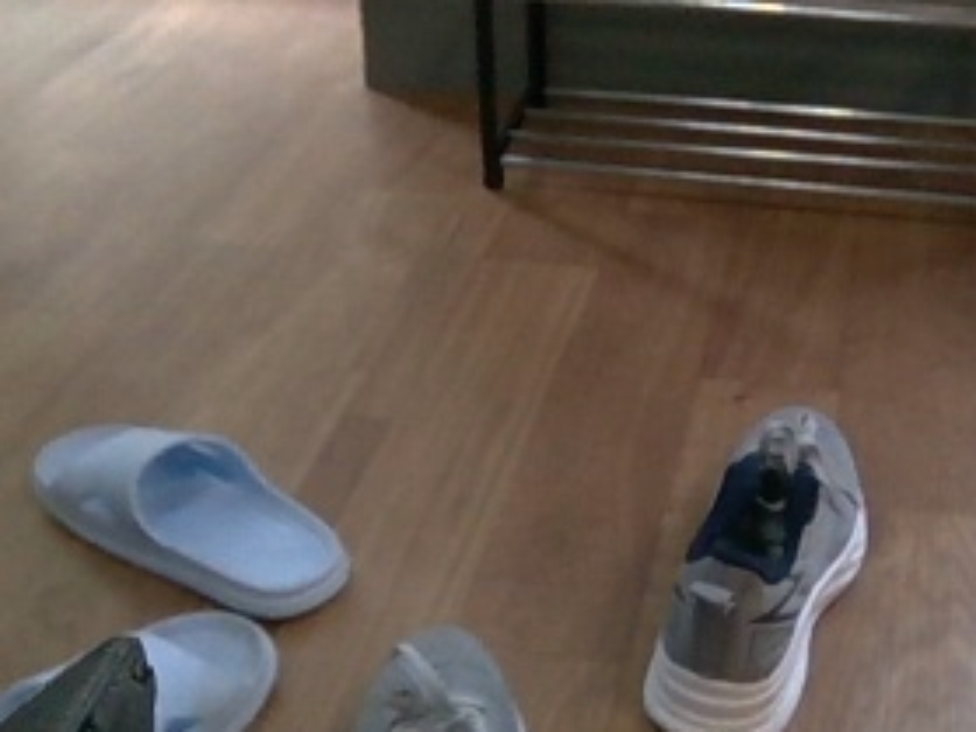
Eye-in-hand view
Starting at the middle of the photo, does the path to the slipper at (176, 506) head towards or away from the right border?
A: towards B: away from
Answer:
B
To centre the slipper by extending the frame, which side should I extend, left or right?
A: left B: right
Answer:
A
